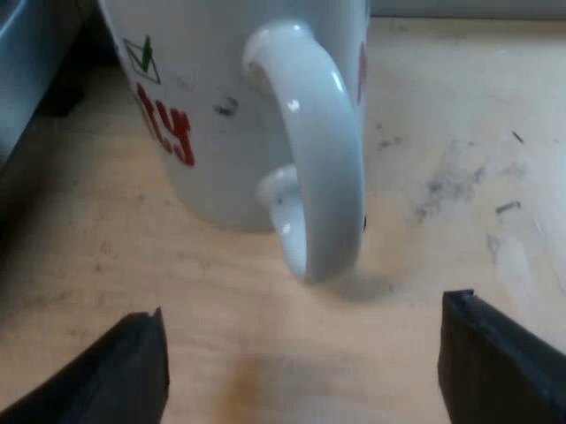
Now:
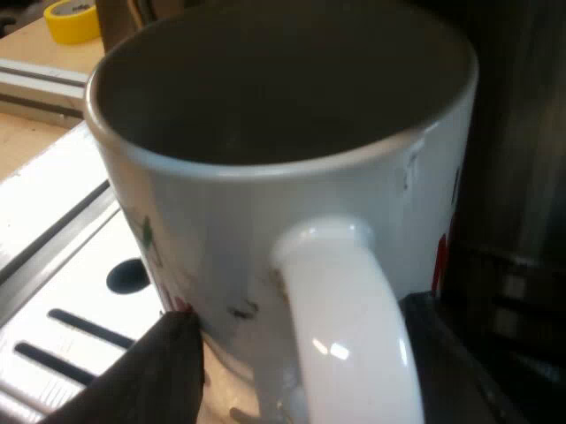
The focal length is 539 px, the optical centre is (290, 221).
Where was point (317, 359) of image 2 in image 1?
moved
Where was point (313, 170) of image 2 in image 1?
out of view
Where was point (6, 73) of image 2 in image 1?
out of view
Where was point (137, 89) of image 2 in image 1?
out of view
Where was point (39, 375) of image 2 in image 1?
out of view
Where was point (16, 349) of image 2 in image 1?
out of view
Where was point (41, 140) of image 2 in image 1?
out of view
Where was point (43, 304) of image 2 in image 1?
out of view
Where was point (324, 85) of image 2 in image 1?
out of view
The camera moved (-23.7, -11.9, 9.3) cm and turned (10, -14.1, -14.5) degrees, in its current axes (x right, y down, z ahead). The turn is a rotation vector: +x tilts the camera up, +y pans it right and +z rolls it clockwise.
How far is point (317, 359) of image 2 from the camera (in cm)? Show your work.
Match in image 1: it moved, so can't triangulate
Estimated depth ≈ 7.9 cm
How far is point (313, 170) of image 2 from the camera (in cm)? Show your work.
Match in image 1: out of view, so can't triangulate
Estimated depth ≈ 9.0 cm
